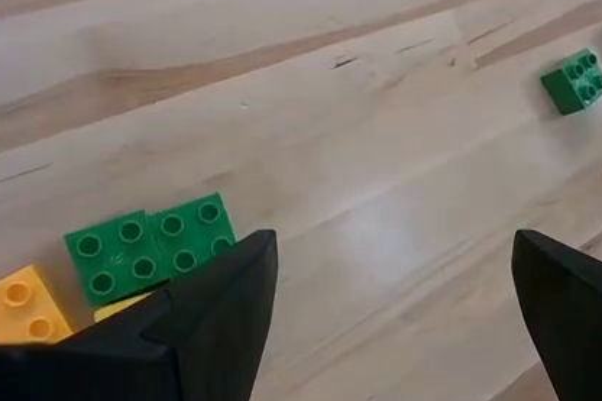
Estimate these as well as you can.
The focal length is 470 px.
Would the green block @ <575, 83> need a longer hook than the orange block @ <9, 314> to pull it in to the camera?
Yes
If this were one lens of a stereo pair, which would show the larger disparity between left and right images: the orange block @ <9, 314> or the green block @ <575, 83>?
The orange block
If I put my fingers on the right side of the green block @ <575, 83>, from the camera's view, are they between the green block @ <575, 83> and the orange block @ <9, 314>?
No
If the photo is trimmed a little at a time from the bottom, which of the orange block @ <9, 314> or the green block @ <575, 83> gets cut off first?
The orange block
Which is nearer to bumping into the top border of the picture: the green block @ <575, 83> or the orange block @ <9, 314>?
The green block
Would the left-right distance between the orange block @ <9, 314> and the green block @ <575, 83> start shrinking if the orange block @ <9, 314> rolled toward the right of the picture?
Yes
